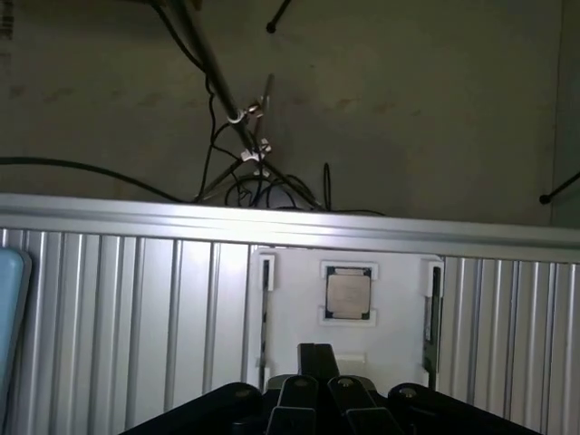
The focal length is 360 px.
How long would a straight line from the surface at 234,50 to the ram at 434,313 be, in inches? 46.1
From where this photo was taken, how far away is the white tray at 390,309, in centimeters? 36.6
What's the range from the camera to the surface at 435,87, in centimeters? 125.5
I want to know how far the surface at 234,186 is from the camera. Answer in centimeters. 113.6
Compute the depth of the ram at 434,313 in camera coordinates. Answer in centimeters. 34.7
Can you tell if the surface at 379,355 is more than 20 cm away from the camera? Yes
